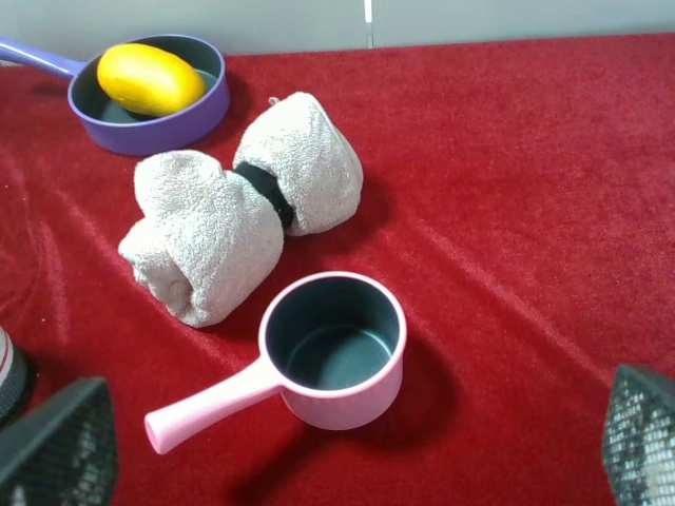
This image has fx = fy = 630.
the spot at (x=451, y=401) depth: 0.40 m
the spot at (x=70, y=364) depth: 0.44 m
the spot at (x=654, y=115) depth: 0.56 m
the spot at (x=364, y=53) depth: 0.66 m
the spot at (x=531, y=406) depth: 0.40 m
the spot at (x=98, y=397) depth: 0.11 m
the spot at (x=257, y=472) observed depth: 0.38 m
